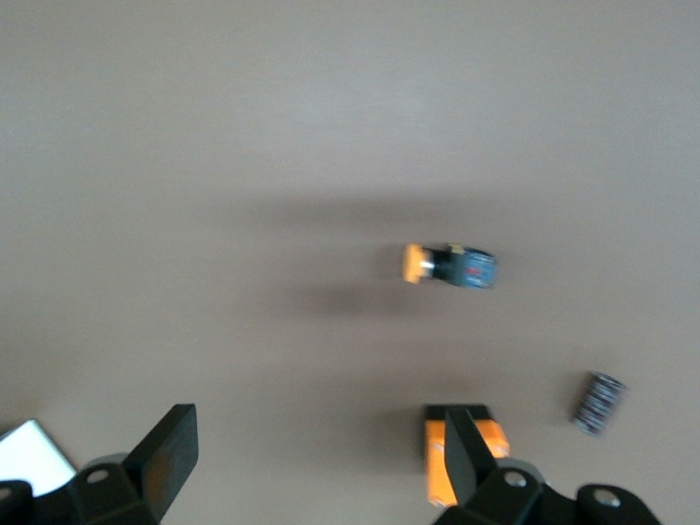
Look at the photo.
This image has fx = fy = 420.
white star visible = false
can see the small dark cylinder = true
